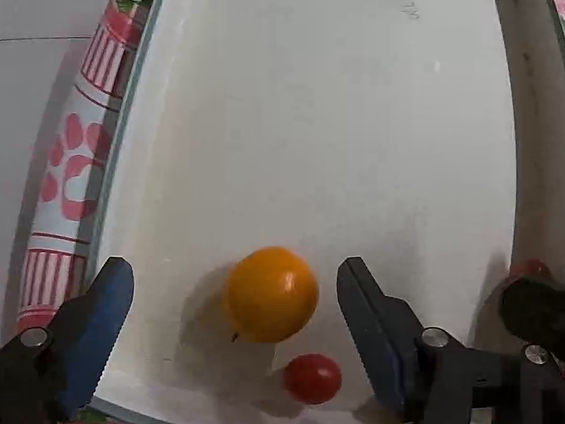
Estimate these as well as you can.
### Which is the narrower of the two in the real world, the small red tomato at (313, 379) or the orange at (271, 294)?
the small red tomato

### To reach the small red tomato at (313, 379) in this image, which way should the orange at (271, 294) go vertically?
down

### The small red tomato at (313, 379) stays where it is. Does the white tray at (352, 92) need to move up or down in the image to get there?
down

